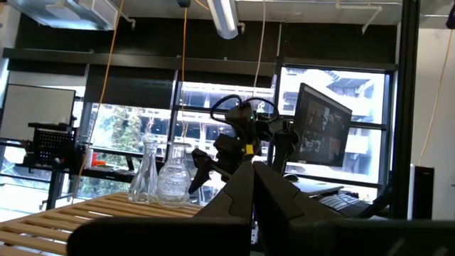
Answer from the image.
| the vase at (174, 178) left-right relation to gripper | Left. |
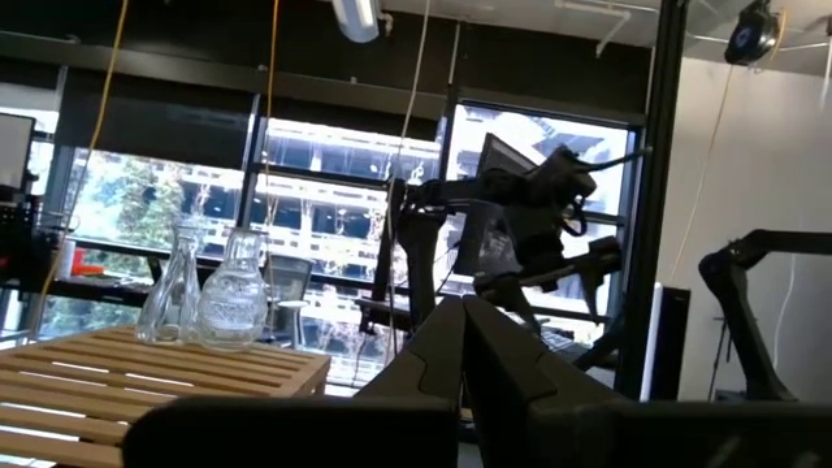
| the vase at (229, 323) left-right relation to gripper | Left. |
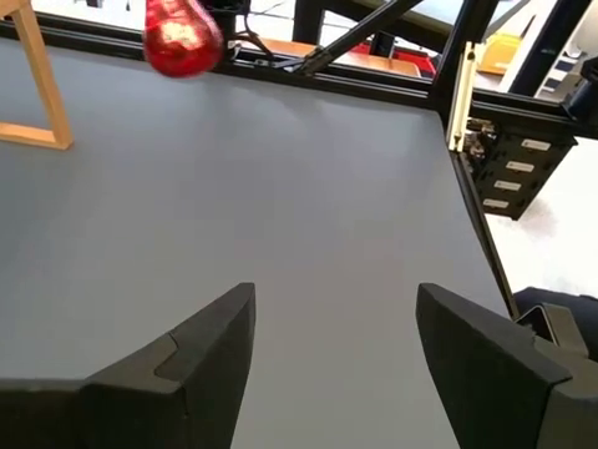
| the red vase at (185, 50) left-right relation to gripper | Left. |
